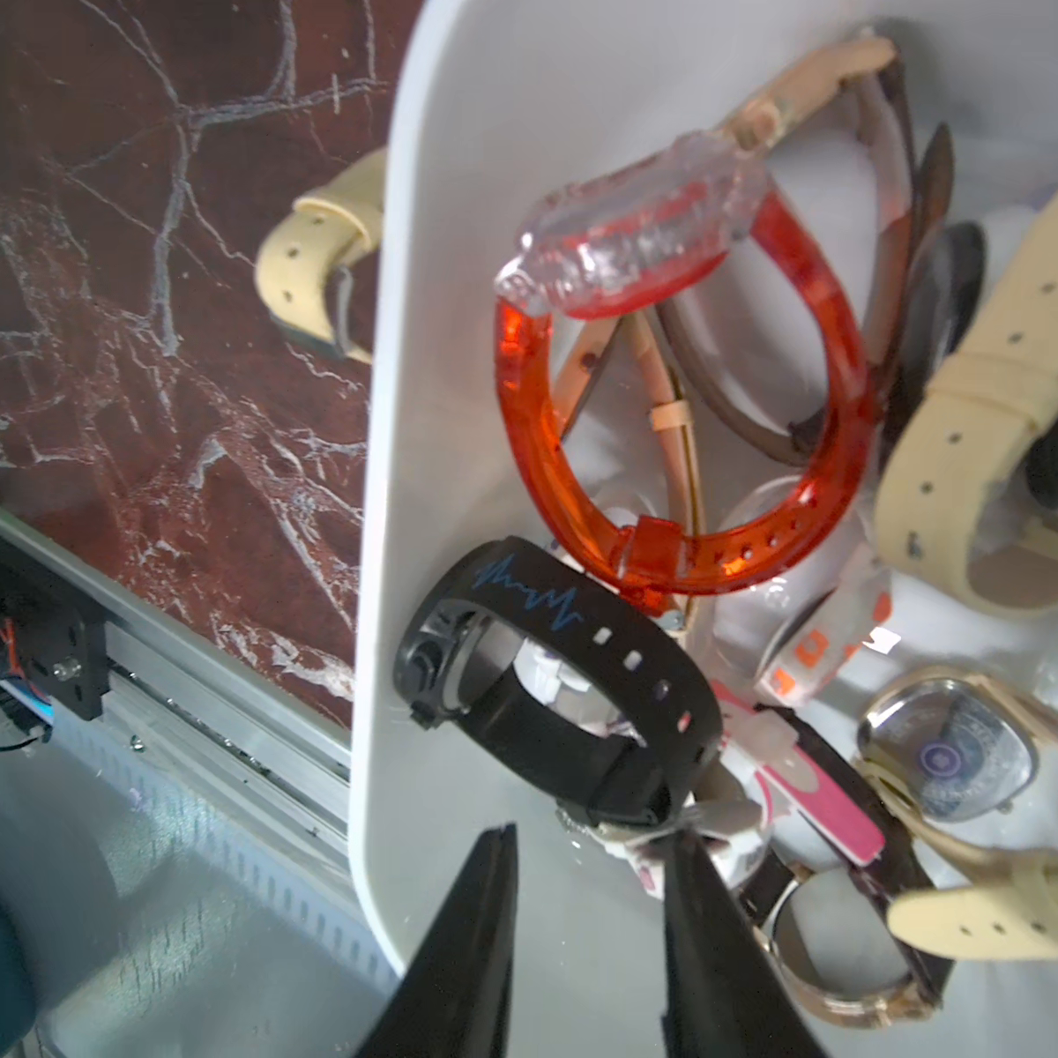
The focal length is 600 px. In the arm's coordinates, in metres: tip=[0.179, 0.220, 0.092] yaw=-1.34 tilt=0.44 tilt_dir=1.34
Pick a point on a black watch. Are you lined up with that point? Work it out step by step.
Black watch: at (547, 601)
Where the gripper would land: (687, 661)
Gap right in the picture ≈ -0.020 m
Gap up in the picture ≈ 0.027 m
Picture right, in the arm's axes = (cos(yaw), sin(yaw)) = (cos(-1.34), sin(-1.34)) = (0.229, -0.973)
Picture up, in the arm's axes = (-sin(yaw), cos(yaw)) = (0.973, 0.229)
Move = gap right · picture right + gap up · picture up = -0.020 · (0.229, -0.973) + 0.027 · (0.973, 0.229) = (0.022, 0.026) m
New position = tip + move = (0.179, 0.220) + (0.022, 0.026) = (0.201, 0.246) m
Length of the move = √(0.022² + 0.026²) = 0.034 m
Lined up (within 0.02 m)? 0.034 ≥ 0.02, so no
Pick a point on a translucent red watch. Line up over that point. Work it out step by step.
Translucent red watch: at (833, 385)
Where the gripper would land: (687, 661)
Gap right in the picture ≈ 0.028 m
Gap up in the picture ≈ 0.068 m
Picture right, in the arm's axes = (cos(yaw), sin(yaw)) = (cos(-1.34), sin(-1.34)) = (0.229, -0.973)
Picture up, in the arm's axes = (-sin(yaw), cos(yaw)) = (0.973, 0.229)
Move = gap right · picture right + gap up · picture up = 0.028 · (0.229, -0.973) + 0.068 · (0.973, 0.229) = (0.073, -0.012) m
New position = tip + move = (0.179, 0.220) + (0.073, -0.012) = (0.252, 0.208) m
Length of the move = √(0.073² + (-0.012)²) = 0.074 m
Already lined up (within 0.02 m)? 0.074 ≥ 0.02, so no
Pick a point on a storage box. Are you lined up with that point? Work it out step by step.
Storage box: at (383, 460)
Where the gripper would land: (687, 661)
Gap right in the picture ≈ -0.050 m
Gap up in the picture ≈ 0.054 m
Picture right, in the arm's axes = (cos(yaw), sin(yaw)) = (cos(-1.34), sin(-1.34)) = (0.229, -0.973)
Picture up, in the arm's axes = (-sin(yaw), cos(yaw)) = (0.973, 0.229)
Move = gap right · picture right + gap up · picture up = -0.050 · (0.229, -0.973) + 0.054 · (0.973, 0.229) = (0.041, 0.061) m
New position = tip + move = (0.179, 0.220) + (0.041, 0.061) = (0.220, 0.281) m
Length of the move = √(0.041² + 0.061²) = 0.073 m
Lined up (within 0.02 m)? 0.073 ≥ 0.02, so no
